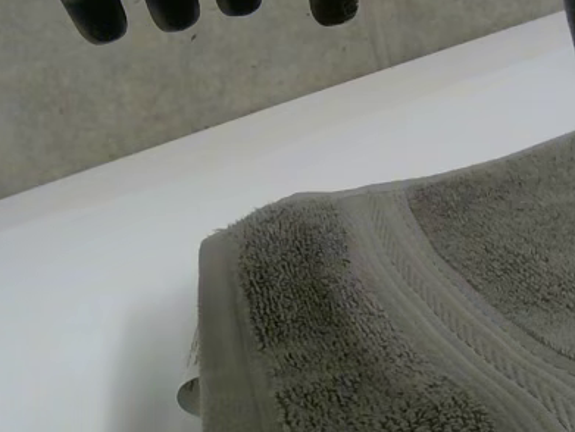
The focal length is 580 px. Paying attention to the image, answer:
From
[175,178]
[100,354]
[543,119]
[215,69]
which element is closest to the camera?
[100,354]

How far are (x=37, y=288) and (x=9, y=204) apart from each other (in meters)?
0.246

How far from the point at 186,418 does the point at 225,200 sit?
0.730ft

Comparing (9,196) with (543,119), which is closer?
(543,119)

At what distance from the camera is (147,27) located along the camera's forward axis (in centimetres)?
61.7

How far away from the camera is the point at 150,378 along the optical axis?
280 mm

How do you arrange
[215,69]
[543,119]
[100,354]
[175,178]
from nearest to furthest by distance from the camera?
[100,354]
[543,119]
[175,178]
[215,69]

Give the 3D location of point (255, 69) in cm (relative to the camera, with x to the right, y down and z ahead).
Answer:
(-3.6, -16.8, 66.0)

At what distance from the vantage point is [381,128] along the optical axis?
0.500 metres

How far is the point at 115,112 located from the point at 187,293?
14.27 inches

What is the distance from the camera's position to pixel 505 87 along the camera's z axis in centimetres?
50.4

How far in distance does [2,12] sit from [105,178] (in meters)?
0.189

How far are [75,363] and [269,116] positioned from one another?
39.0cm

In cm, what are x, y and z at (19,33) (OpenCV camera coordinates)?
(-26.6, -18.3, 59.4)

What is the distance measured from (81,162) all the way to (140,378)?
42.2 cm

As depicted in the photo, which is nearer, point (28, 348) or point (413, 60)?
point (28, 348)

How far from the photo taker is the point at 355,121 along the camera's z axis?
0.540m

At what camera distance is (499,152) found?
1.255 ft

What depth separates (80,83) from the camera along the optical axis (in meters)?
0.623

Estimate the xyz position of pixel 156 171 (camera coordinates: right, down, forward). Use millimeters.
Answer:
(-126, -44, 577)

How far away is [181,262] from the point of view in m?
0.379

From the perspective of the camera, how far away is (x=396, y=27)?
26.78 inches

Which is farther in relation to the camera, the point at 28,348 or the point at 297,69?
the point at 297,69
